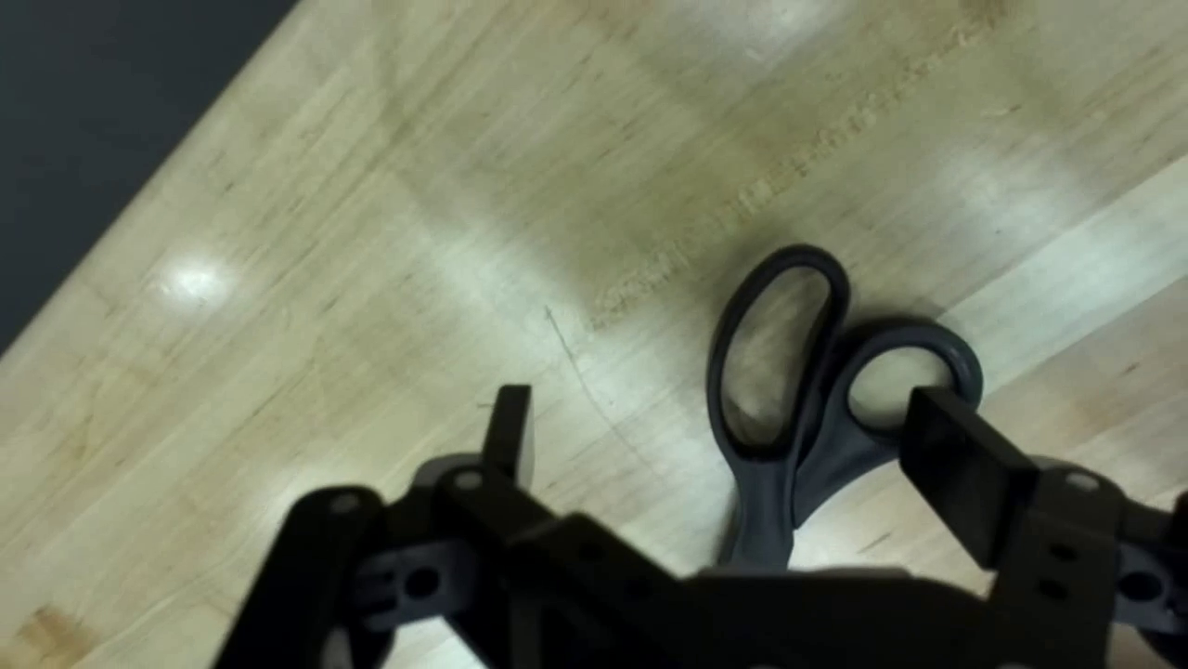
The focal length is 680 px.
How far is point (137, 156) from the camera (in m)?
0.211
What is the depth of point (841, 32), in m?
0.170
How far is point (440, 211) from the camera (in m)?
0.200
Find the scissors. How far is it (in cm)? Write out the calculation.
Pixel: (767, 506)
Edge pixels: (723, 312), (860, 476)
Span in pixels = √((860 - 723)² + (476 - 312)²) = 214 px
Real span ≈ 6.3 cm
Depth = focal length · real span / span in pixels = 680 · 6.3 / 214 = 20.0 cm
